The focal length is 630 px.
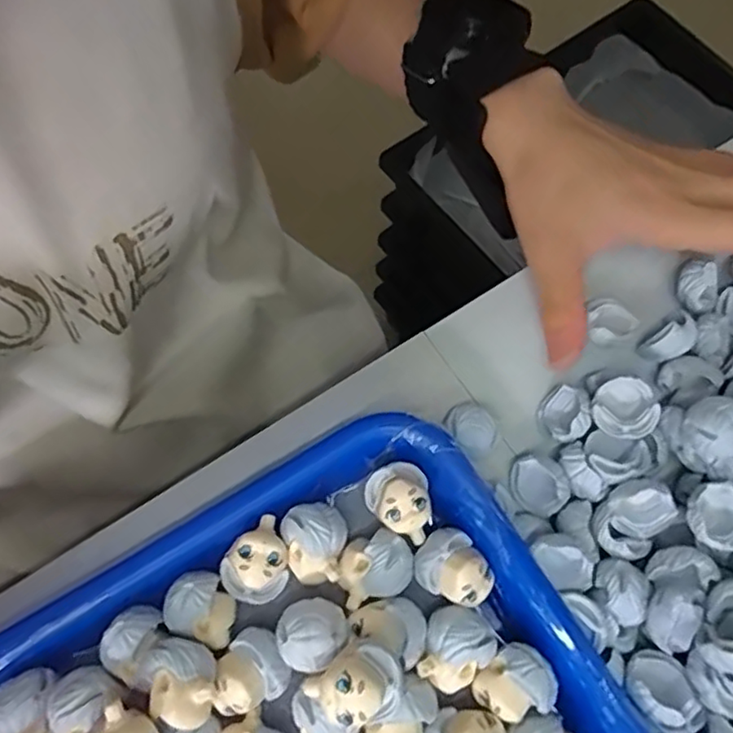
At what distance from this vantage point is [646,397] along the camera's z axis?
24.9 cm

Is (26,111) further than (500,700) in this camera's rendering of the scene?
No

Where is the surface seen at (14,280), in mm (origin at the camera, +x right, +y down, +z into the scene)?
(-127, -31, 227)

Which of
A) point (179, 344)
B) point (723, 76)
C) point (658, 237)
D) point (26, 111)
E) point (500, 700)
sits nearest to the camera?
point (26, 111)

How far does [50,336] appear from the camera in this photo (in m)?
0.264

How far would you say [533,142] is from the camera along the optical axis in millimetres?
275

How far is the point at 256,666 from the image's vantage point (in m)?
0.213

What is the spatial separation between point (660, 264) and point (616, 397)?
3.24 inches

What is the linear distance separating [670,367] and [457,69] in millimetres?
162

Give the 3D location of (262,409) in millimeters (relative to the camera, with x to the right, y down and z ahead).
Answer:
(-60, 25, 366)

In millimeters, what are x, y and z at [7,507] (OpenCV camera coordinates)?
(-188, 74, 331)

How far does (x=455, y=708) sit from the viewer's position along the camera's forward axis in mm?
223

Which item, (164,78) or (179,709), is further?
(164,78)

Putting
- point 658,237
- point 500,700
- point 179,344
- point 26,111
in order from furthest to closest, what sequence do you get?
point 179,344
point 658,237
point 500,700
point 26,111

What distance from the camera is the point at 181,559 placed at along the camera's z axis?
0.230 m

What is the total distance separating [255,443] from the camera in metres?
0.284

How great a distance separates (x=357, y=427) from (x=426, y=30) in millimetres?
196

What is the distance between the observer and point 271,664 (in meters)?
0.213

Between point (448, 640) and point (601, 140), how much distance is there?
0.706 ft

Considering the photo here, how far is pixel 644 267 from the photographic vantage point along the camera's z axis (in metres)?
0.297

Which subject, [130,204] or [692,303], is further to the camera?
[692,303]

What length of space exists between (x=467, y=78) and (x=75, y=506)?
0.295m

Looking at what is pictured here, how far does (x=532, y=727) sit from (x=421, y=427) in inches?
4.23
